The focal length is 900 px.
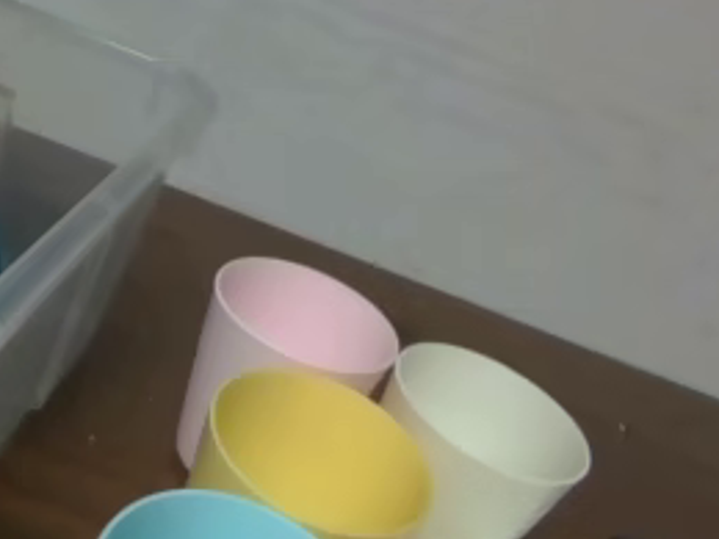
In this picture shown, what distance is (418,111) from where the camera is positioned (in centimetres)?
58.4

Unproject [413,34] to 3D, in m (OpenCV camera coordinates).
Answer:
(0.029, -0.141, 0.563)

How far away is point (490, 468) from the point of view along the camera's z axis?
1.100ft

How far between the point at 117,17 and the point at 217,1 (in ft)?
0.213

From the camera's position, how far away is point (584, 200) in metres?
0.611

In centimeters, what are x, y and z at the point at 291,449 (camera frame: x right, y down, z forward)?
(-2.4, 6.3, 31.7)

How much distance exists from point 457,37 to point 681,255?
0.662 ft

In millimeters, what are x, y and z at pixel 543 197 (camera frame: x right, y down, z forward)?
(111, -45, 609)

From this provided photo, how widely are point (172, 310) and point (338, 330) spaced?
0.134 meters

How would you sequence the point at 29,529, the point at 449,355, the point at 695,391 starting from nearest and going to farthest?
the point at 29,529 < the point at 449,355 < the point at 695,391

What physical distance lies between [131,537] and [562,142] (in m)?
0.435

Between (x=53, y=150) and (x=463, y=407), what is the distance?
0.692 ft

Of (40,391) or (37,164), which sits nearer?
(40,391)

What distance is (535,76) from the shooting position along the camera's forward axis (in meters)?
0.576

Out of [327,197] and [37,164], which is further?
[327,197]

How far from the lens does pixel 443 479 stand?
1.110 feet

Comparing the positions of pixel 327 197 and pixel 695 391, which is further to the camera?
pixel 695 391

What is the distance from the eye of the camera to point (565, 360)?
2.048ft

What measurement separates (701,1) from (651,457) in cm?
25.9

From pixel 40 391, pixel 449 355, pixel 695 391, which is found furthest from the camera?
pixel 695 391

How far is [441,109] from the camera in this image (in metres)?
0.584

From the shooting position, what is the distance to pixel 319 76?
573 mm

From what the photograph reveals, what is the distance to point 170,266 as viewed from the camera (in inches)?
20.27
